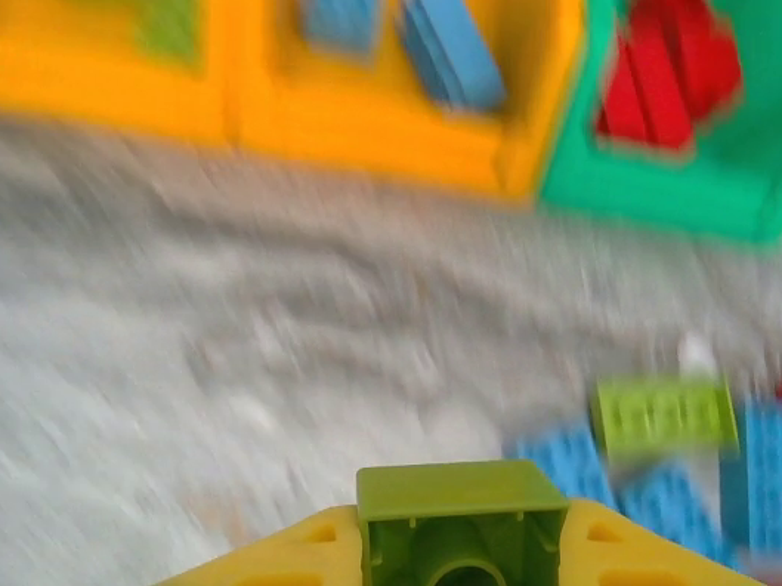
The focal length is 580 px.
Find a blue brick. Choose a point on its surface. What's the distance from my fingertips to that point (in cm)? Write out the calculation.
Where the fingertips would meet: at (457, 544), depth ≈ 9.3 cm
Blue brick: at (769, 509), depth ≈ 24.1 cm
Ahead = object depth - fingertip depth = 24.1 - 9.3 = 14.8 cm
Right of the fingertips ≈ 13.3 cm
Down from the fingertips ≈ 4.2 cm
Total distance = √(ahead² + right² + down²) = √(14.8² + 13.3² + 4.2²) = 20.3 cm
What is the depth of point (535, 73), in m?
0.223
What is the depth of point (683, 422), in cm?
25.3
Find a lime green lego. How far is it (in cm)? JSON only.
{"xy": [460, 536], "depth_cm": 8.2}
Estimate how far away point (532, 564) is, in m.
0.081
